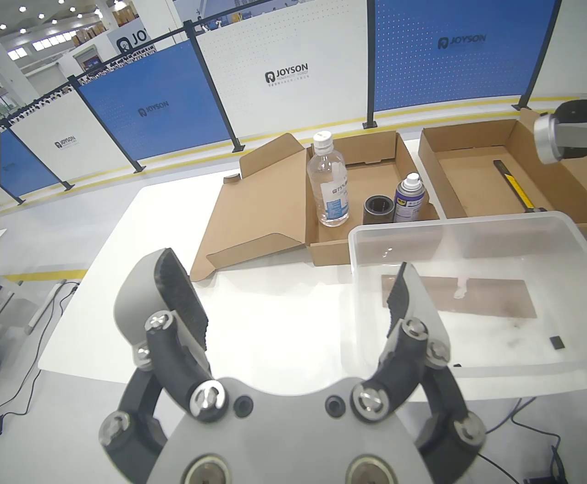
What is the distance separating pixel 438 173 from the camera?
42.1 centimetres

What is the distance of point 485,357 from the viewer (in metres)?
0.274

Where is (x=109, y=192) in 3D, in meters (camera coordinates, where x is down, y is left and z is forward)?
(-0.761, 2.310, 2.718)

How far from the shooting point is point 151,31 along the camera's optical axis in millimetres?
1990

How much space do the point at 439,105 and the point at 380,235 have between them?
8.800 feet

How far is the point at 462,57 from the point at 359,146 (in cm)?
229.1

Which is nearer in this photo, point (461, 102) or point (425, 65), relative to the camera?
point (425, 65)

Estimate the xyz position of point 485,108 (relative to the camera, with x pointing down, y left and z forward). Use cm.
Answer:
(-138.6, -189.5, 195.6)

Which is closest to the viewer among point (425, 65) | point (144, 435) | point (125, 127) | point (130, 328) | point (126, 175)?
point (144, 435)

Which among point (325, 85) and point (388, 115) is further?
point (388, 115)

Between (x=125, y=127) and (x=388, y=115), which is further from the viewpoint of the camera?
(x=125, y=127)

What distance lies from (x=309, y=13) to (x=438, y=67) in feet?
3.985

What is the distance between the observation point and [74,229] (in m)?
2.357

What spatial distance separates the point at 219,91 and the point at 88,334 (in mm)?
2517

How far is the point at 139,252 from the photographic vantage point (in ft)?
1.835

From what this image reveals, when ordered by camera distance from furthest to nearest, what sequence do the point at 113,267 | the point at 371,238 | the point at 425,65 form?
the point at 425,65, the point at 113,267, the point at 371,238

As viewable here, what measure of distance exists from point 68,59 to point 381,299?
3990mm

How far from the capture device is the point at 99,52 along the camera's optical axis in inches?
84.16

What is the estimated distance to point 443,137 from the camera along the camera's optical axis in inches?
19.63

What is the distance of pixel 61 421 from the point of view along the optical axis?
377 mm

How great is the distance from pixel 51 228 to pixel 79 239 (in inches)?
32.52

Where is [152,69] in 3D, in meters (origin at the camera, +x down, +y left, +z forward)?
(-1.805, 1.357, 2.043)

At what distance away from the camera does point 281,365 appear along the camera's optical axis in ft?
1.083
